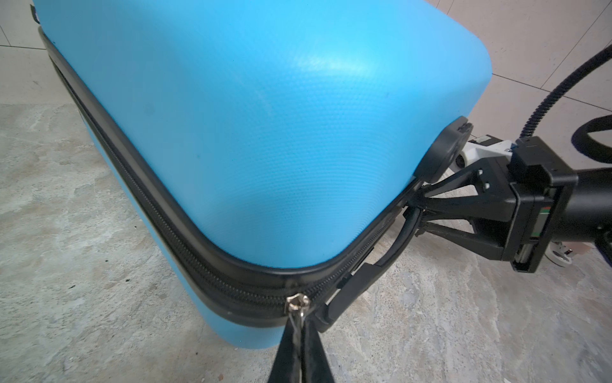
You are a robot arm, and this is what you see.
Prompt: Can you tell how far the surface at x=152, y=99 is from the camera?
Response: 78 mm

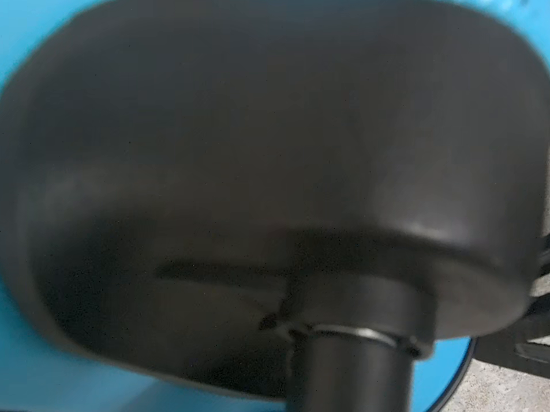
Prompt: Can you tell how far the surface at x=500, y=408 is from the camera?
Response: 211 mm

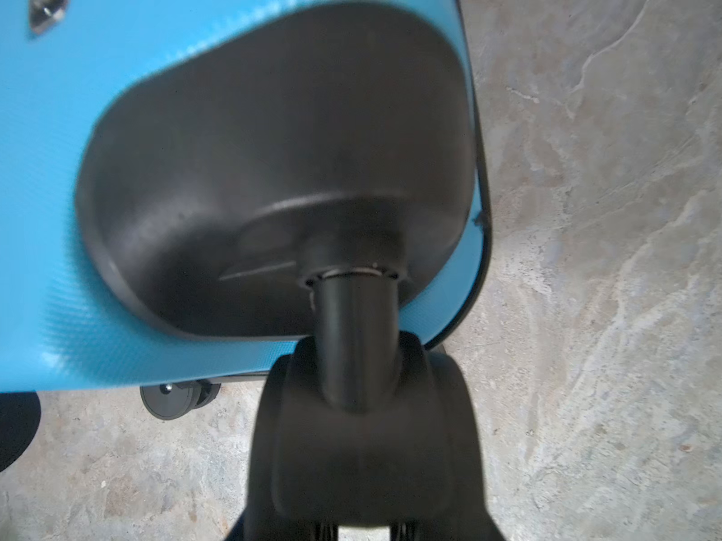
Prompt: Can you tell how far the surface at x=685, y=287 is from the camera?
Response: 198 mm

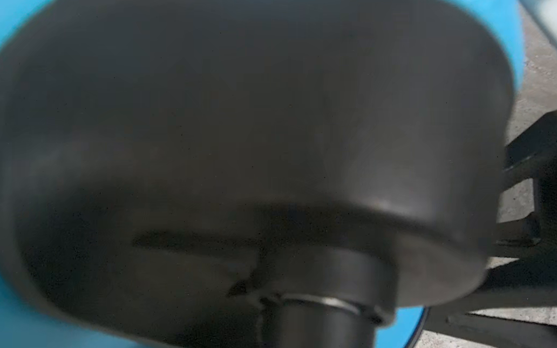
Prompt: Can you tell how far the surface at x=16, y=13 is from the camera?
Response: 57 mm

